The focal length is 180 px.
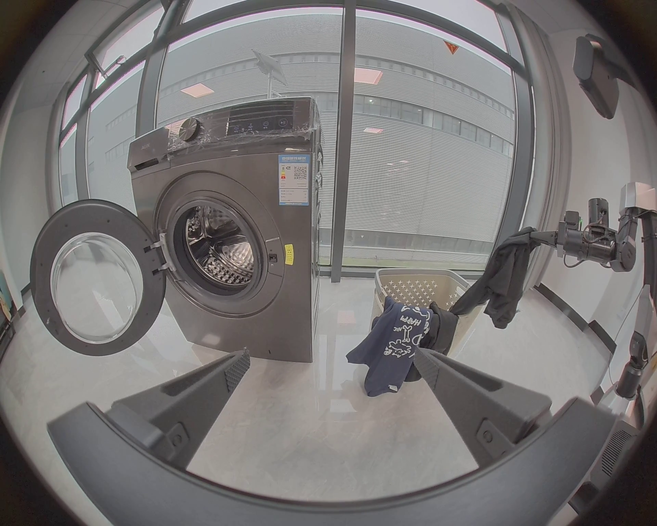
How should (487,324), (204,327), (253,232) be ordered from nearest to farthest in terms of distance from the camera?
1. (253,232)
2. (204,327)
3. (487,324)

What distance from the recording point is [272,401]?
500mm

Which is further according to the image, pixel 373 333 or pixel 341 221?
pixel 341 221

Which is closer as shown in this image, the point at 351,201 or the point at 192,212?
the point at 192,212

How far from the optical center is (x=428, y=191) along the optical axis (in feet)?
3.545

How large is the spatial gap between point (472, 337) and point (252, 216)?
1.141 metres

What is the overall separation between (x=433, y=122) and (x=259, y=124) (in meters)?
1.180

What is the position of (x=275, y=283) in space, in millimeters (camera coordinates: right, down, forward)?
(-146, 59, 478)

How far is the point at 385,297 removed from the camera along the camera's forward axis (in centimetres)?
50.5

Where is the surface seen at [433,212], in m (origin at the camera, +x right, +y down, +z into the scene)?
(0.762, -0.359, 1.151)

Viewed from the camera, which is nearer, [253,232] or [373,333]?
[253,232]

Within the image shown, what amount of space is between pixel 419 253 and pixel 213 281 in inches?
53.52

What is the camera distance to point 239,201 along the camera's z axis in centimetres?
38.6

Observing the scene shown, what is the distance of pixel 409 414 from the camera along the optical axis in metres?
0.457

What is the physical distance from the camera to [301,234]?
0.410 m

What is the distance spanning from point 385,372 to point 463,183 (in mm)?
1345

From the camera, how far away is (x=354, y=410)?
48.8cm

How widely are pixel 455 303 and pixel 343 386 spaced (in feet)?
1.583

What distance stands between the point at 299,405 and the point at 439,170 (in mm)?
1492

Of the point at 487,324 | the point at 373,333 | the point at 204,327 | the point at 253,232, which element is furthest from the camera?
the point at 487,324

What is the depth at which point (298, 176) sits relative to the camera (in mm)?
352

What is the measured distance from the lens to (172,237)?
42.5 cm

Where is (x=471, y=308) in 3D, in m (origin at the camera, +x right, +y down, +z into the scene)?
(0.435, 0.139, 0.441)
